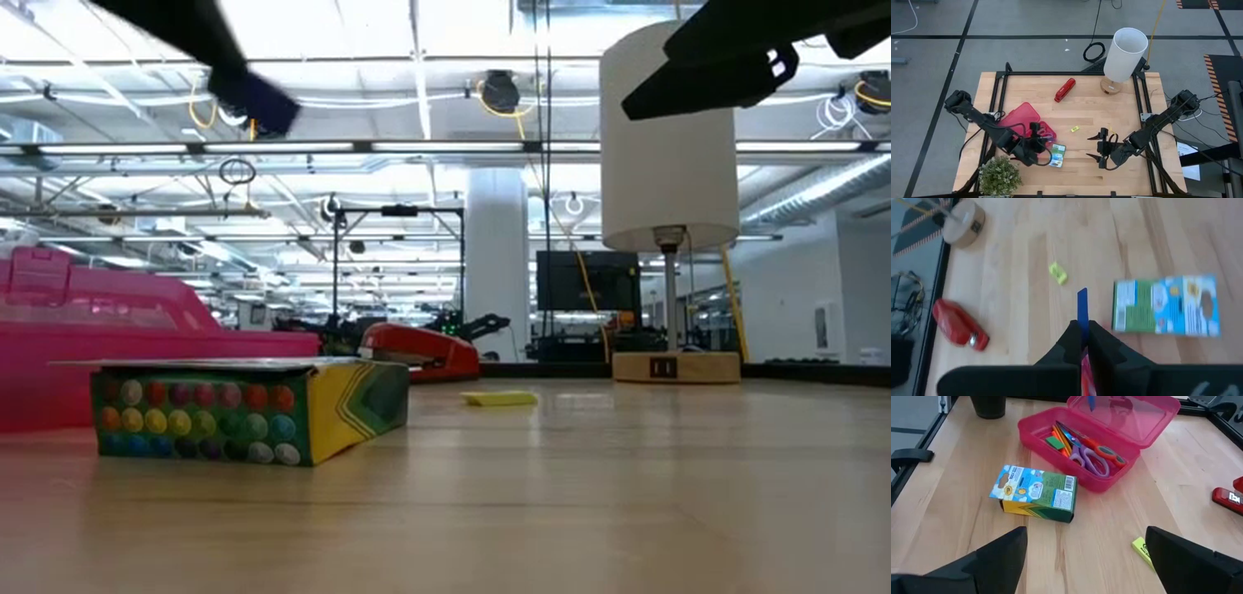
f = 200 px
Relative to the camera, the spot at pixel 930,523 sits at a depth of 25.7 cm.
From the viewpoint of this photo, the open case located at 1115,425 is 42.2 cm away.
Along the camera's viewing axis, the spot at pixel 1047,525 is 28.1 cm out.
The spot at pixel 1152,426 sits 40.7 cm from the camera.
In camera coordinates, the spot at pixel 921,454 has a depth of 32.9 cm.
As the crow flies, the spot at pixel 930,523 to the spot at pixel 1094,522 is 22.4 cm.
In camera coordinates, the spot at pixel 1094,522 has a depth of 29.6 cm.
The spot at pixel 1038,478 sits 30.0 cm from the camera.
